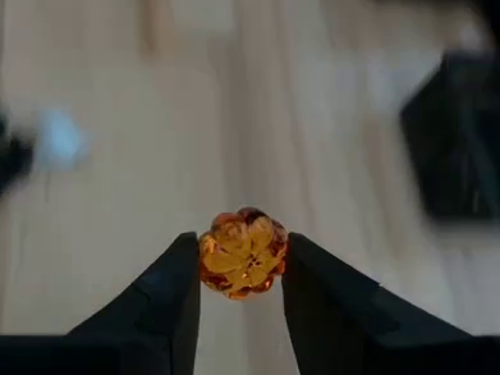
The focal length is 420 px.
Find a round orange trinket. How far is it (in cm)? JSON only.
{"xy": [242, 254], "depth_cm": 10.2}
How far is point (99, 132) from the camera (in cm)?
21.0
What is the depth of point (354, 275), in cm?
7.9
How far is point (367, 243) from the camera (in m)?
0.247
